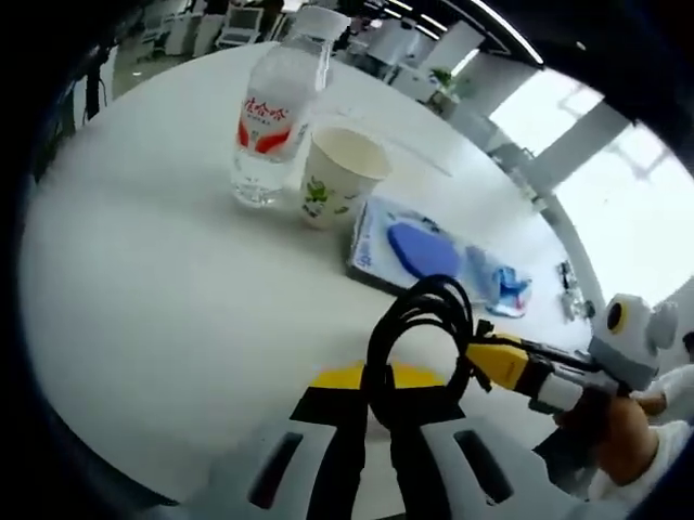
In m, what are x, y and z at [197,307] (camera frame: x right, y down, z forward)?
(-0.124, 0.029, 0.132)

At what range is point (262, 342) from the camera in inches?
5.81

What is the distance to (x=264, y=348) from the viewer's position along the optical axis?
0.15 metres

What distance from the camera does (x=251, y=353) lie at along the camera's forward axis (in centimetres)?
13.9

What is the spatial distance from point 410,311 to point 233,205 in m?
0.18

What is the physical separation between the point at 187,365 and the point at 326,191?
6.73 inches

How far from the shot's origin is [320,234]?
0.22m

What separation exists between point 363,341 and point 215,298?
4.96 inches

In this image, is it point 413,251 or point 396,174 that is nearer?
point 413,251

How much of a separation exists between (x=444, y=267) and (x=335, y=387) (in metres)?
0.22

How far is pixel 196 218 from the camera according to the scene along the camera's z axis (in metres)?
0.16

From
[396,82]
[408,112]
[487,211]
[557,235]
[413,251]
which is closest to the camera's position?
[413,251]

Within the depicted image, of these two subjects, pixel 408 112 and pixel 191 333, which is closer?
pixel 191 333

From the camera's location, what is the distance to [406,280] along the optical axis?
0.23 meters

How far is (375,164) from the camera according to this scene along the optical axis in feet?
0.65

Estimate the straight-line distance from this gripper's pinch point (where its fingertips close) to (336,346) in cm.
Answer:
5.7

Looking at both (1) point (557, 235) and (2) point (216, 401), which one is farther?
(1) point (557, 235)

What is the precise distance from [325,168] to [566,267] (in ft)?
4.58

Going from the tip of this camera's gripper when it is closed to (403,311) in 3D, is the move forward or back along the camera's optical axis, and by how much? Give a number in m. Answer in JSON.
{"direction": "forward", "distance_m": 0.028}

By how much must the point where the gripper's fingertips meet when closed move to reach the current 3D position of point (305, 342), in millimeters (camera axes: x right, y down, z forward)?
(-46, 7, 40)

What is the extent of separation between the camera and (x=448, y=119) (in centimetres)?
156.7

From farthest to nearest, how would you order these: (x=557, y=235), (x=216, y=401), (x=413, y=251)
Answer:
(x=557, y=235) → (x=413, y=251) → (x=216, y=401)

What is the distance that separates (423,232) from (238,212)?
0.22 meters

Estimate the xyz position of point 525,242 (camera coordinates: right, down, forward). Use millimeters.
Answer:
(490, -79, 600)

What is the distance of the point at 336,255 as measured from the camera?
0.22 m

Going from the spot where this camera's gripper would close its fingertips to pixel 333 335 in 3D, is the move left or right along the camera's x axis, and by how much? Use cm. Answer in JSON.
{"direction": "left", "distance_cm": 2.6}

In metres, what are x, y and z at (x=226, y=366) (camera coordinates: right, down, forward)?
(-0.098, 0.068, 0.125)
